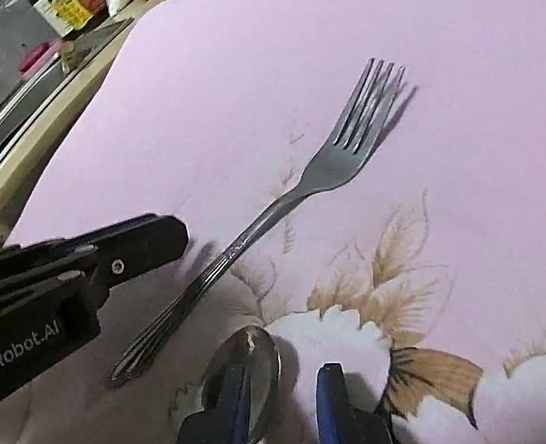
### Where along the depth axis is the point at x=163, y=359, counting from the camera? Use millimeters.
Depth: 161 millimeters.

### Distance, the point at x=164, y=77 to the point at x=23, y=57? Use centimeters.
approx 77.4 centimeters

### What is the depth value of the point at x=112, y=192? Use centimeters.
I'd estimate 24.6 centimeters.

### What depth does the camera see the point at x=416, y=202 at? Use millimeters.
It's about 148 millimeters away.

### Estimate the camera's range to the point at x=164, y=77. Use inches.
About 10.8 inches.

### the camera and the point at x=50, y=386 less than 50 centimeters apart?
Yes.

